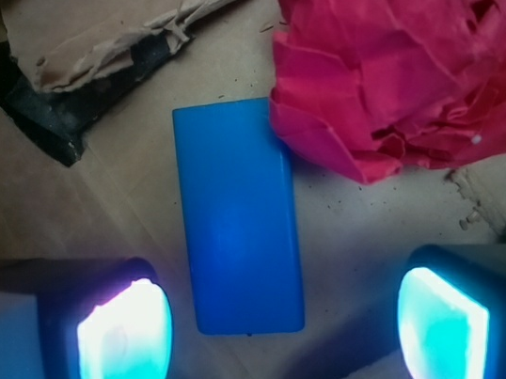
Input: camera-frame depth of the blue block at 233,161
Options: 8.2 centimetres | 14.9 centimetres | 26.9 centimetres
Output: 8.2 centimetres
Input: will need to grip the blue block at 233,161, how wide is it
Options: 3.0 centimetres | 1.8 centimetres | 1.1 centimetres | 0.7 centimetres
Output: 3.0 centimetres
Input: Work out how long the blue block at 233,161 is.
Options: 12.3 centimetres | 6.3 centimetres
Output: 6.3 centimetres
